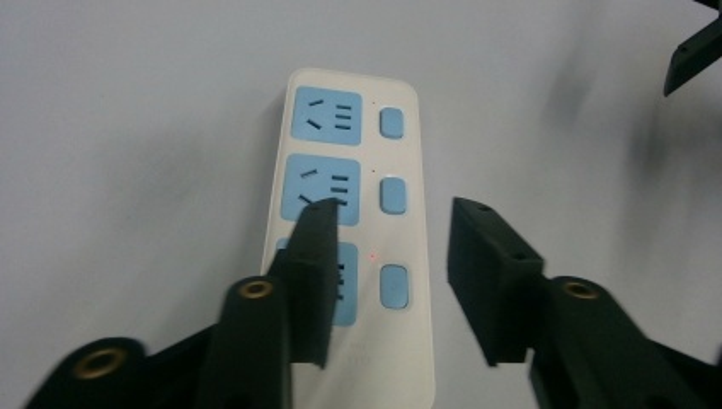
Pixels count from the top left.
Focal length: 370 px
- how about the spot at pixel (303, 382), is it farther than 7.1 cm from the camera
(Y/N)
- Y
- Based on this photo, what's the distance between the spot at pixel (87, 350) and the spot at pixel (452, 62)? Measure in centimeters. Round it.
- 26 cm
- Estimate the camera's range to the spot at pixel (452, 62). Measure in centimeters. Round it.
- 26 cm
